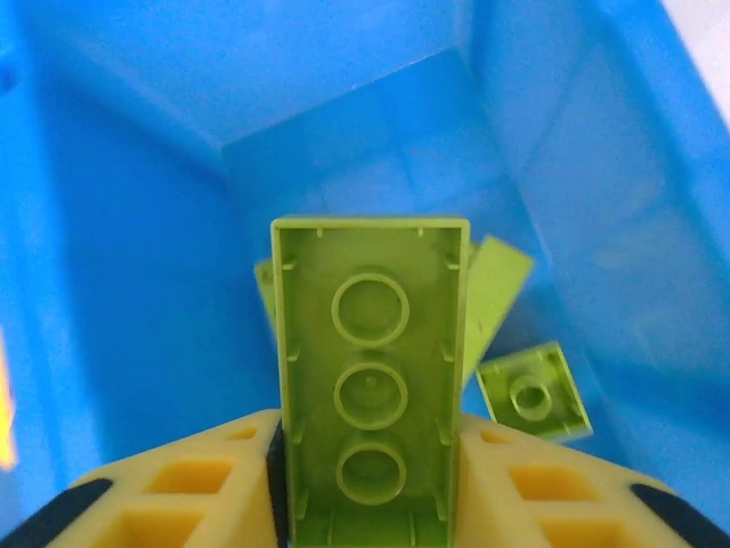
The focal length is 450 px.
**Of the blue floor at pixel x=331, y=162 and the lime green brick at pixel x=371, y=383, which is a longer way from the camera?**
blue floor

**Point x=224, y=163 to the blue floor at pixel x=331, y=162, how far? Report lengths in centimetres. Leave out the unit.**
5

**please estimate depth for point x=406, y=498
Report lengths in centimetres. Leave out the unit.**
9

**Point x=675, y=86 or point x=224, y=163, which one's closer?**
point x=675, y=86

**How much distance lies between point x=710, y=324 and the lime green brick at pixel x=371, y=383, point to point? Report lengths in centimetres. Leave out the unit.**
7

**What's the depth of point x=510, y=355 in this frame? Report lengths in centimetres. Leave out the unit.**
19

**Is it more than 40 cm from the camera to point x=388, y=146?**
No.

